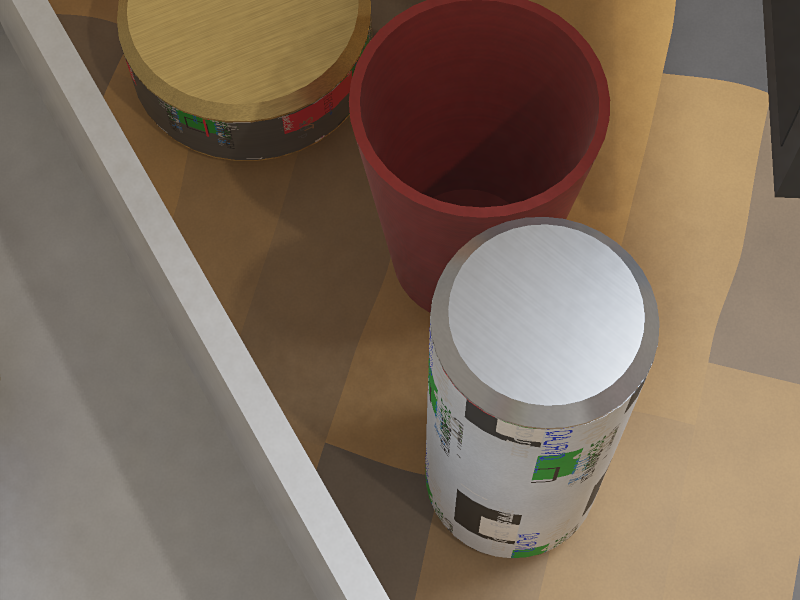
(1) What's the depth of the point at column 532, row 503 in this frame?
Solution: 0.390m
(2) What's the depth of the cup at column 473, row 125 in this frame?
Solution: 0.466m
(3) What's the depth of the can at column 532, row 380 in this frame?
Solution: 0.332m
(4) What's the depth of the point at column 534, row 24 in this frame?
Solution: 0.417m
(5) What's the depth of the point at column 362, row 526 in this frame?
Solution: 0.456m
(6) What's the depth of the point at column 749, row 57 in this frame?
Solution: 0.521m
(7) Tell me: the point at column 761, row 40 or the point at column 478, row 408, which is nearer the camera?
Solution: The point at column 478, row 408
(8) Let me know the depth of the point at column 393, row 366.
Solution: 0.476m
